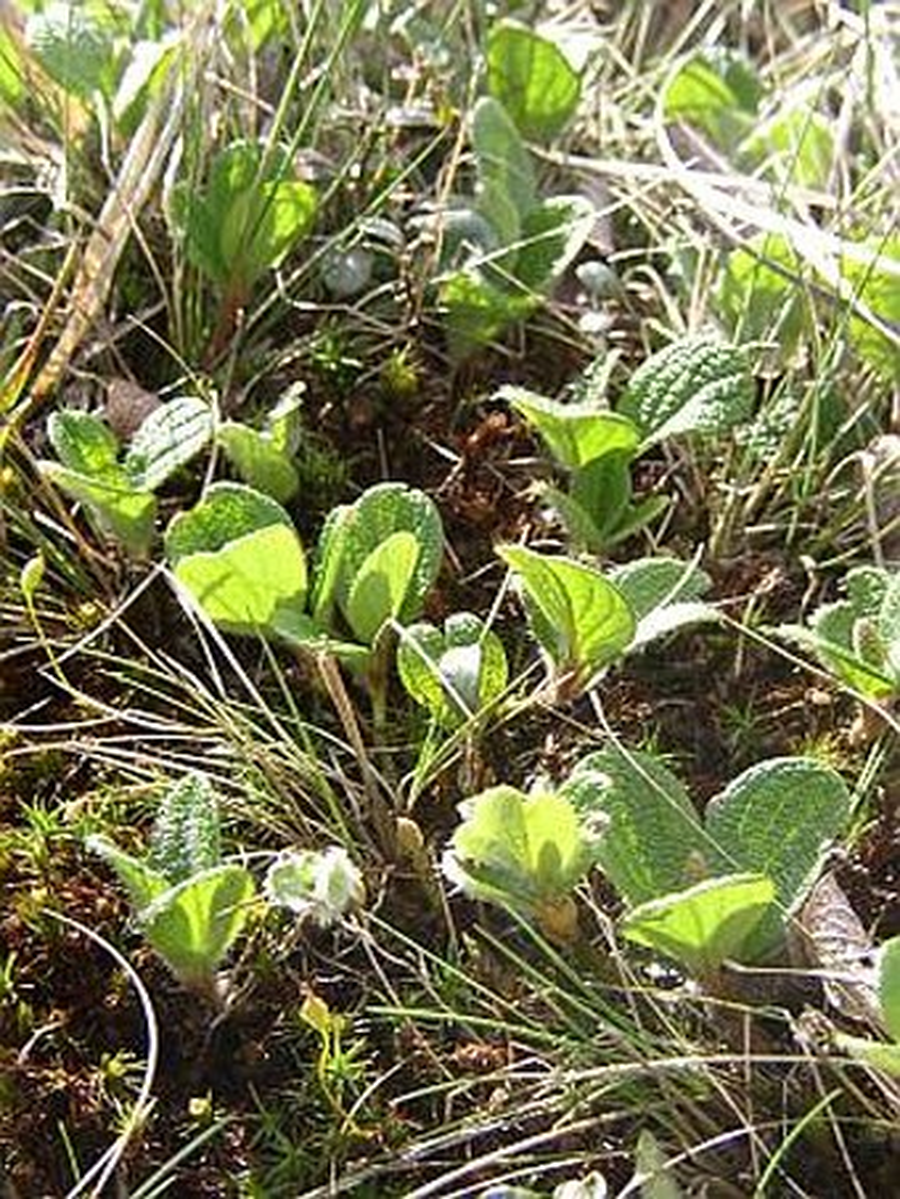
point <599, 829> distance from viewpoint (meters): 0.51
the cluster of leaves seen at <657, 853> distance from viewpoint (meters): 0.52
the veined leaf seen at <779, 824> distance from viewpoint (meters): 0.52
